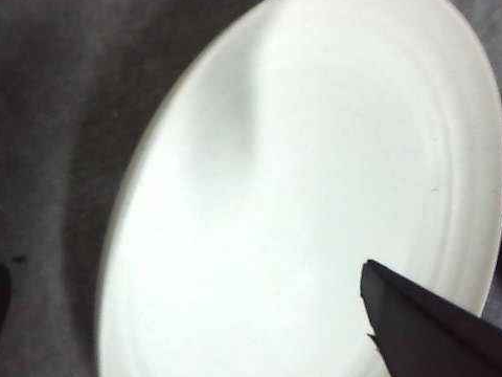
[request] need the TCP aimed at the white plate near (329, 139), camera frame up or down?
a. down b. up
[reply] b
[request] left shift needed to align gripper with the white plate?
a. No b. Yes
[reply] a
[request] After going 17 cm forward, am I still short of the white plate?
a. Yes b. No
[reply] b
